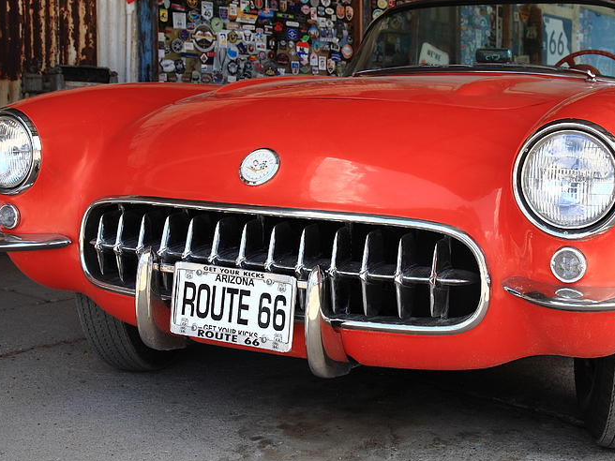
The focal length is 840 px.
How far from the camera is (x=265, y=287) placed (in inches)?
80.4

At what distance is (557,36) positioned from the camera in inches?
144

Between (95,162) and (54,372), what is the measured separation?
2.80 feet

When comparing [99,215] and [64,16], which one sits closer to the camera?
[99,215]

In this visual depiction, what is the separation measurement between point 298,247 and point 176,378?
891 millimetres

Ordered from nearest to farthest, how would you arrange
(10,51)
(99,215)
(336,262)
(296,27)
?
(336,262) → (99,215) → (10,51) → (296,27)

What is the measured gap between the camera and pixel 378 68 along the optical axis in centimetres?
337

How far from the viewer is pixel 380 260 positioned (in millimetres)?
2043

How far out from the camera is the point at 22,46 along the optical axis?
5184 millimetres

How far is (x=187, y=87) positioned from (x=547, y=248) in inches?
64.8

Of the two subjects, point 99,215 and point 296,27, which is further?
point 296,27

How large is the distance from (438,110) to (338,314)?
59 cm

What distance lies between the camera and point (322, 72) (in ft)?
24.1

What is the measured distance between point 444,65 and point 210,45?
359 centimetres

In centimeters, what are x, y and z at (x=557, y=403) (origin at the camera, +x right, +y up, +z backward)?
(76, -53, -252)

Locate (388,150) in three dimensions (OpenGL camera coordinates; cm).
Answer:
(20, 20, -203)

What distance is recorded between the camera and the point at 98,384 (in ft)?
9.09

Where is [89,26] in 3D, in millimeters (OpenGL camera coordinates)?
(-1409, 1321, -5497)

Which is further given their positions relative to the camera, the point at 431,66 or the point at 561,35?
the point at 561,35

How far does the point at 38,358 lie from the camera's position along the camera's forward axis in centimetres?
309

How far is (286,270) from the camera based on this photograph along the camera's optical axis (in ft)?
6.67

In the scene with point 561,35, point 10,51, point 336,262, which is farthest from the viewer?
point 10,51

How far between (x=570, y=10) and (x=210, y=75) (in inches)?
140
